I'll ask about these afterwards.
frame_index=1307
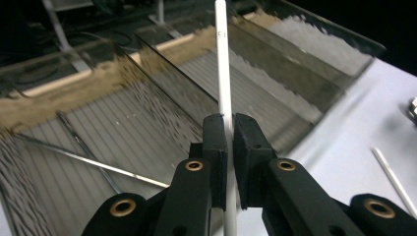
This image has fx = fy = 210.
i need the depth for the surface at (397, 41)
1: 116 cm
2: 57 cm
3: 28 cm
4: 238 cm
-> 2
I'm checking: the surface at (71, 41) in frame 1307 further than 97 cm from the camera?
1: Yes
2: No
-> 1
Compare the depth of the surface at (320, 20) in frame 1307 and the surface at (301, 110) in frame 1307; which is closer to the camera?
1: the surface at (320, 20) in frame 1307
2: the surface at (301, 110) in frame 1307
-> 2
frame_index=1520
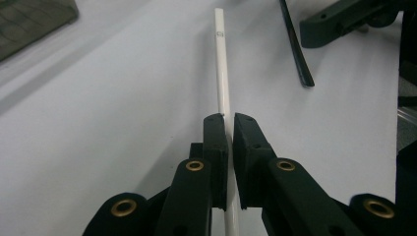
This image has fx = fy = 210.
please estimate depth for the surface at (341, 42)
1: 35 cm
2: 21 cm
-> 2
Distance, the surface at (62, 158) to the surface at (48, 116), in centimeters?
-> 3 cm
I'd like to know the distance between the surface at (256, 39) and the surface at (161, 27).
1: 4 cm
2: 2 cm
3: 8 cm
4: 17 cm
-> 3
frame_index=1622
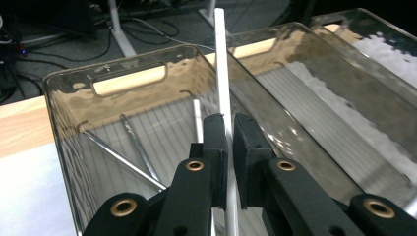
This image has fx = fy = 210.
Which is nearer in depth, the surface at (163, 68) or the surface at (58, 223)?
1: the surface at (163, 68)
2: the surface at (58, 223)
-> 2
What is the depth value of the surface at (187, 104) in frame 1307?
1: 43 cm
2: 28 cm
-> 2
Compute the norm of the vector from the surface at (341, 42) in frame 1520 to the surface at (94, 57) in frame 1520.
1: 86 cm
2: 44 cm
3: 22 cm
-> 3
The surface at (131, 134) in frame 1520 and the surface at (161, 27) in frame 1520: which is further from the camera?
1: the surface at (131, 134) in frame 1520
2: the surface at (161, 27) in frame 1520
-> 2
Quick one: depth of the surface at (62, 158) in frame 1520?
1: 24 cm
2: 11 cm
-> 2
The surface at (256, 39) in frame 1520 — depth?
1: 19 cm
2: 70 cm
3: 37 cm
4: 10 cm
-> 1
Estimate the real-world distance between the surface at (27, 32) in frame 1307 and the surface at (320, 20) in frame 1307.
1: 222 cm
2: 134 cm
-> 2
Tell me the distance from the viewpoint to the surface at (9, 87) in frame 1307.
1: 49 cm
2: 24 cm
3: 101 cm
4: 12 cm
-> 2
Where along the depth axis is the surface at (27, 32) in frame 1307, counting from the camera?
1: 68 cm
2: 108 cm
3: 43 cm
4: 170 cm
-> 2
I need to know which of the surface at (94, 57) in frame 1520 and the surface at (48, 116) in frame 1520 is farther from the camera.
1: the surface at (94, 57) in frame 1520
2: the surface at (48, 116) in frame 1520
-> 1
